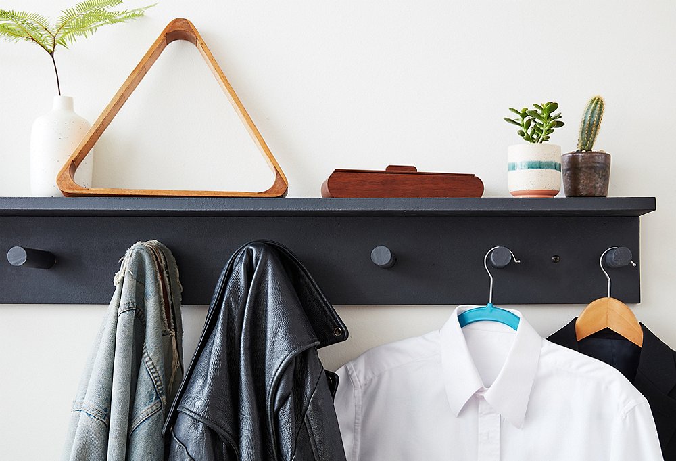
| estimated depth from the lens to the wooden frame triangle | 120 centimeters |
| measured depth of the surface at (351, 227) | 124 centimeters |
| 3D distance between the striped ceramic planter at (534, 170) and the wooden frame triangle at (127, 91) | 55 centimeters |
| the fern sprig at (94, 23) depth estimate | 123 centimeters |
